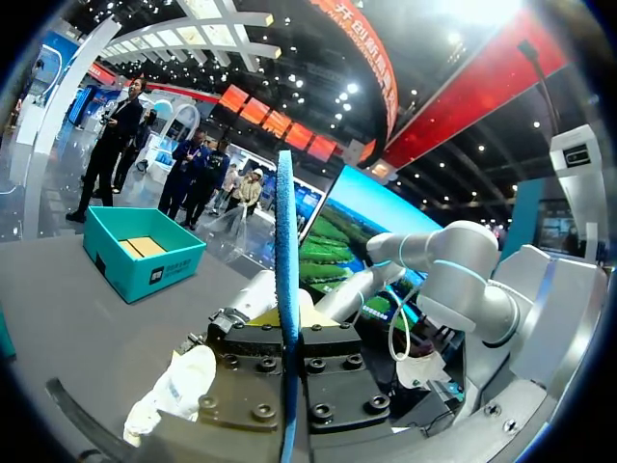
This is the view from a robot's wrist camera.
| closer: the insole at [285, 288] or the point at [449, 189] | insole at [285, 288] |
| nearest pick (the point at [349, 91], the point at [258, 291]) | point at [258, 291] |
| the point at [248, 109] depth (from camera) (m) | 5.45 |
| range to the point at [459, 146] (m) | 3.39 |
| farther from camera (the point at [162, 374] vs the point at [396, 120]) | point at [396, 120] |
| Euclidean the point at [459, 146]–the insole at [285, 288] (m) | 5.33 |
| the point at [449, 189] / the point at [162, 374] distance (m) | 6.97 |
